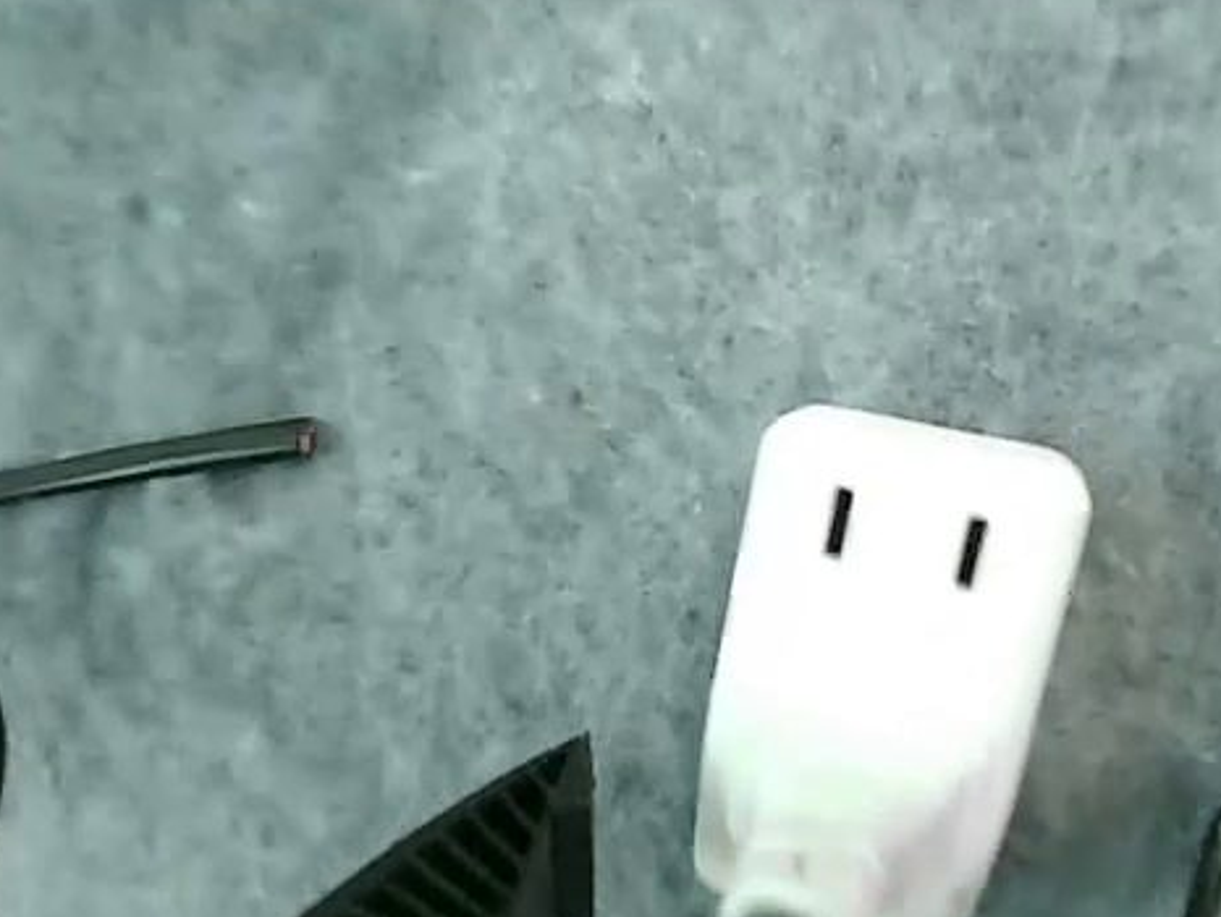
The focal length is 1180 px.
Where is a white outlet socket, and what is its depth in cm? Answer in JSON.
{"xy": [886, 658], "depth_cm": 10.8}
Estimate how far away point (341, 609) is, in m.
0.15
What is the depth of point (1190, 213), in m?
0.11
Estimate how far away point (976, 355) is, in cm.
12.0
